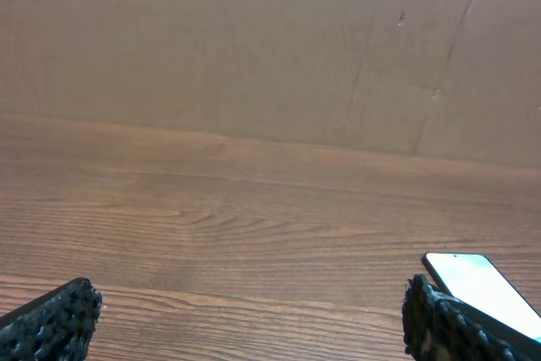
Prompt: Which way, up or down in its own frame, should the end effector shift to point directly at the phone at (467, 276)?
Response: down

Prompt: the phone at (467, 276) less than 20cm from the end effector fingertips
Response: no

